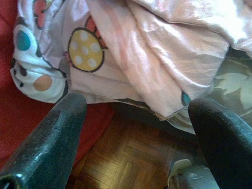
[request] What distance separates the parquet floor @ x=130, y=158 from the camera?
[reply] 582mm
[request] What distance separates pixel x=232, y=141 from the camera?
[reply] 64mm
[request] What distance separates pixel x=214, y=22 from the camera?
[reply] 180mm
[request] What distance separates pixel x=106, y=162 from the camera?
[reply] 589mm
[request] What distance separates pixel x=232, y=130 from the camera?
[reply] 64mm
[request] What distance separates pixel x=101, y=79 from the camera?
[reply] 257mm
